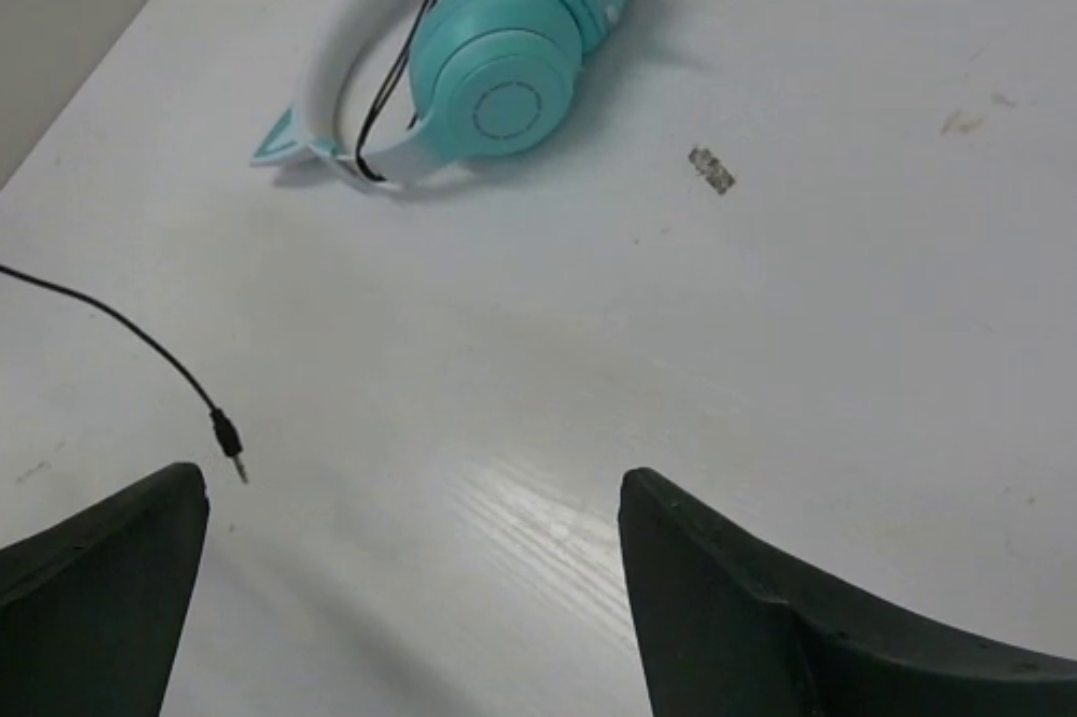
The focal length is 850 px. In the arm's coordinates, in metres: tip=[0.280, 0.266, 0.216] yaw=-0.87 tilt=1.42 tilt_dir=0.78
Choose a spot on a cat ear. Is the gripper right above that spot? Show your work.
Cat ear: pixel (281, 147)
Spot straight below the gripper: (681, 680)
Gap right in the image ≈ -0.184 m
Gap up in the image ≈ 0.309 m
Image right, in the arm's axes = (cos(yaw), sin(yaw)) = (cos(-0.87), sin(-0.87)) = (0.645, -0.764)
Image up, in the arm's axes = (-sin(yaw), cos(yaw)) = (0.764, 0.645)
Move = gap right × image right + gap up × image up = -0.184 × (0.645, -0.764) + 0.309 × (0.764, 0.645) = (0.117, 0.340) m
New position = tip + move = (0.280, 0.266) + (0.117, 0.340) = (0.397, 0.606) m
Distance to move = √(0.117² + 0.340²) = 0.360 m
Lined up (within 0.02 m)? 0.360 ≥ 0.02, so no
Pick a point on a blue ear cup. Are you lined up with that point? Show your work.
Blue ear cup: pixel (496, 50)
Spot straight below the gripper: (681, 680)
Gap right in the image ≈ -0.028 m
Gap up in the image ≈ 0.262 m
Image right, in the arm's axes = (cos(yaw), sin(yaw)) = (cos(-0.87), sin(-0.87)) = (0.645, -0.764)
Image up, in the arm's axes = (-sin(yaw), cos(yaw)) = (0.764, 0.645)
Move = gap right × image right + gap up × image up = -0.028 × (0.645, -0.764) + 0.262 × (0.764, 0.645) = (0.182, 0.190) m
New position = tip + move = (0.280, 0.266) + (0.182, 0.190) = (0.462, 0.456) m
Distance to move = √(0.182² + 0.190²) = 0.263 m
Lined up (within 0.02 m)? 0.263 ≥ 0.02, so no
